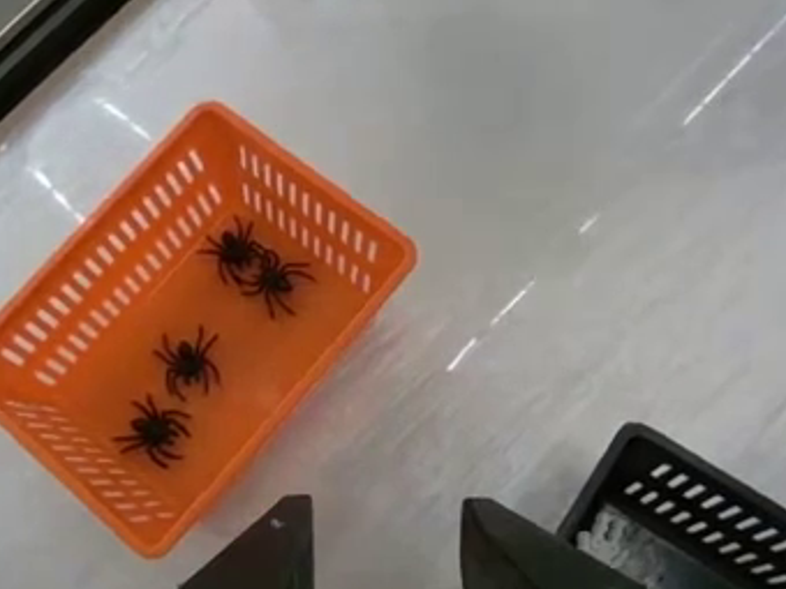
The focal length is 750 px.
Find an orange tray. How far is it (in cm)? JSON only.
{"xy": [61, 361], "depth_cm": 32.3}
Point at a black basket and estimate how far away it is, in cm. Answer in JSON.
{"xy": [722, 553], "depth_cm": 28.6}
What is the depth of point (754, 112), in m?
0.34
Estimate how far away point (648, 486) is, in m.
0.28
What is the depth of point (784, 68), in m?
0.34
